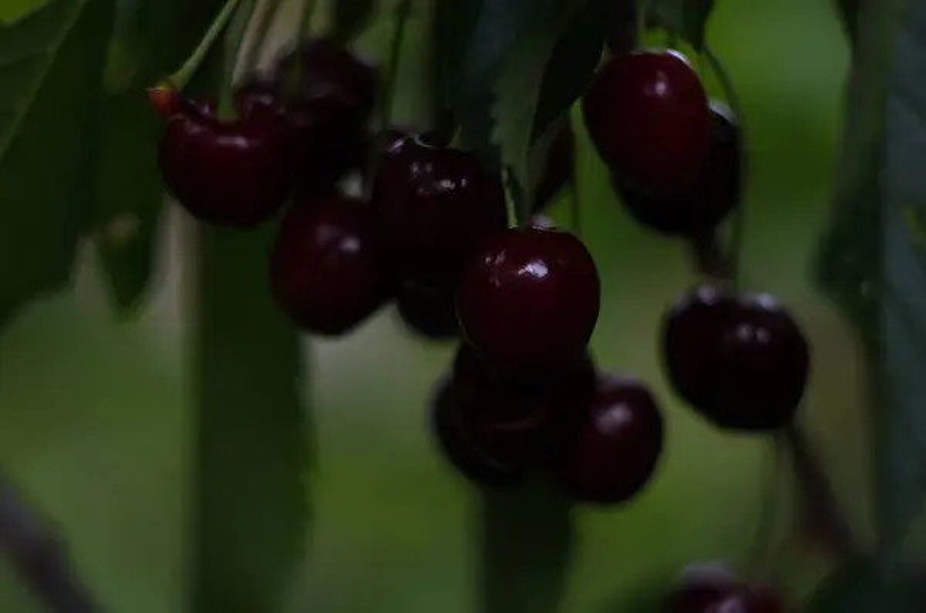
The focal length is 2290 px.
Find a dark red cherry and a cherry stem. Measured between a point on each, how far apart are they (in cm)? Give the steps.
Dark red cherry: pixel (736, 358), depth ≈ 36.8 cm
Cherry stem: pixel (744, 162), depth ≈ 37.6 cm
Difference in the image plane ≈ 3.2 cm
Depth difference = 37.6 − 36.8 = 0.8 cm
Total distance = √(difference in the image plane² + depth difference²) = √(3.2² + 0.8²) = 3.3 cm
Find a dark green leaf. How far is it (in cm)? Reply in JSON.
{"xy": [128, 196], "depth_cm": 38.5}
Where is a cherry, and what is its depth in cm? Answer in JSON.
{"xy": [434, 209], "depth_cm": 32.1}
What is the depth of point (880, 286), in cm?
29.8
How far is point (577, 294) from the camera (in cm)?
31.3
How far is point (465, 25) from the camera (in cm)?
31.4
